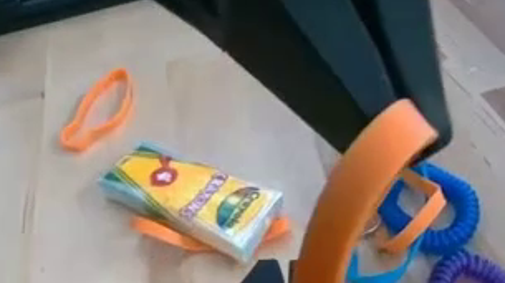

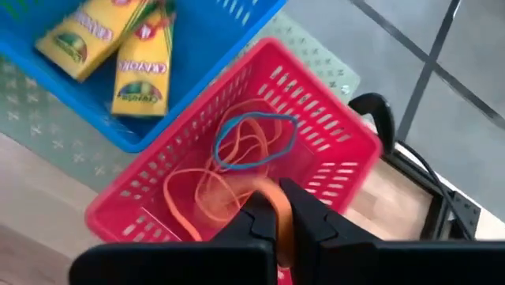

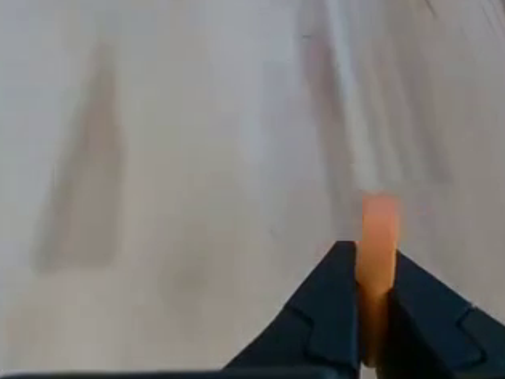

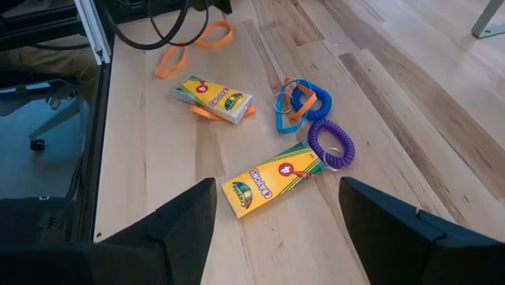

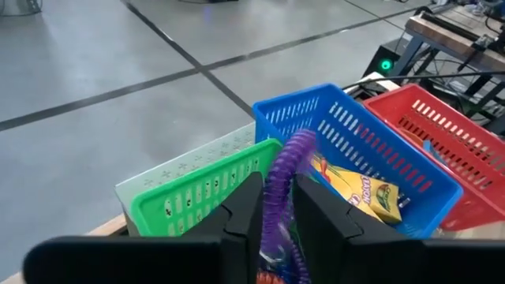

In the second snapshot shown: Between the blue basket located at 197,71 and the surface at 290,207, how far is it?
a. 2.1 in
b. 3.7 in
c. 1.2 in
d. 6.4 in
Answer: d. 6.4 in
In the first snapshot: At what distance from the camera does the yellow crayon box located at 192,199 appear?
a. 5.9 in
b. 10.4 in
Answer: b. 10.4 in
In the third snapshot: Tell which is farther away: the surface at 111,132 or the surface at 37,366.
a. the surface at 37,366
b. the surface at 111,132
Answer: b. the surface at 111,132
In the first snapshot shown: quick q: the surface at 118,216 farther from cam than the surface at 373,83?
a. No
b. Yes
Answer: b. Yes
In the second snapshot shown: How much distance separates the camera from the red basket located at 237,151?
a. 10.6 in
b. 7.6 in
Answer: b. 7.6 in
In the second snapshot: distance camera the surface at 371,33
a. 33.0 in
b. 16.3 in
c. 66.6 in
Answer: c. 66.6 in
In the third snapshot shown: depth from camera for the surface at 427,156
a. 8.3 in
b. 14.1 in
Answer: a. 8.3 in
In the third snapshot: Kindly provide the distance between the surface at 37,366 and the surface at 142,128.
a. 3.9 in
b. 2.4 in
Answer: a. 3.9 in
